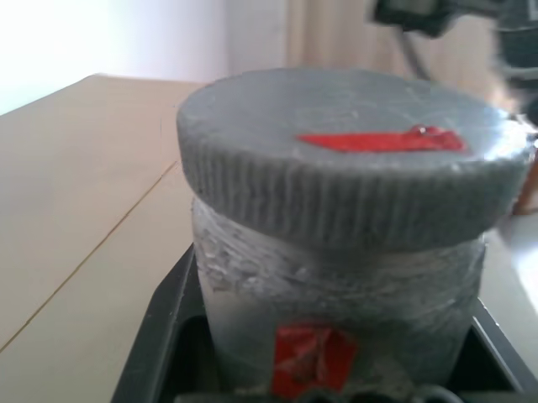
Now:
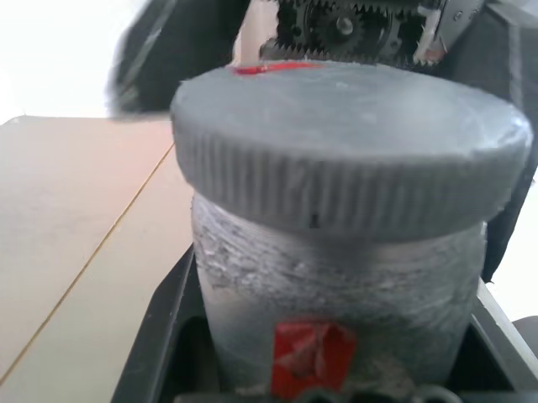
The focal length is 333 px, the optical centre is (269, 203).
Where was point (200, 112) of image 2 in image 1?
moved
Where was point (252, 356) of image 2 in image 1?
moved
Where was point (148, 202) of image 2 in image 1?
hidden
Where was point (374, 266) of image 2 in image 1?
moved
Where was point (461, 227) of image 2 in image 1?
on the gripper
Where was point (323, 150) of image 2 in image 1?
moved
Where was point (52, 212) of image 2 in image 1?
[130, 145]
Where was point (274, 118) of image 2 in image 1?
moved
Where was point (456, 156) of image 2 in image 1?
moved
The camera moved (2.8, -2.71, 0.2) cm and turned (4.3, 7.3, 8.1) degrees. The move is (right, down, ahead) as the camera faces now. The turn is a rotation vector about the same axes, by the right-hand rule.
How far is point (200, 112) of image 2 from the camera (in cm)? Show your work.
Same point in image 1: it moved, so can't triangulate
Depth by eye ≈ 5.5 cm
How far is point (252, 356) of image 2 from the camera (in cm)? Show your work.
Same point in image 1: it moved, so can't triangulate
Depth by eye ≈ 6.0 cm
